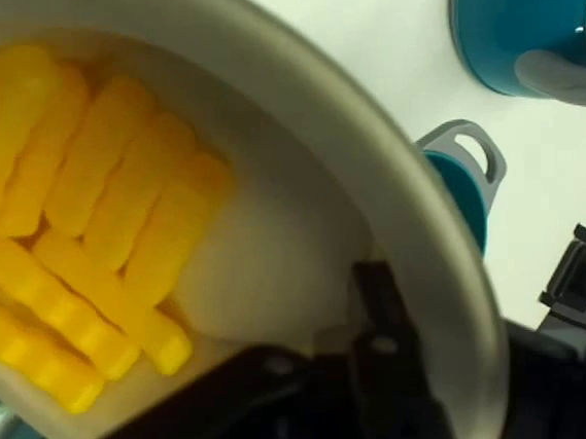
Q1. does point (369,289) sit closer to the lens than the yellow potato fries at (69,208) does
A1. Yes

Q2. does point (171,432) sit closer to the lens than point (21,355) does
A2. Yes

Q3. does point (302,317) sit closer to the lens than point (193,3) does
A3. No

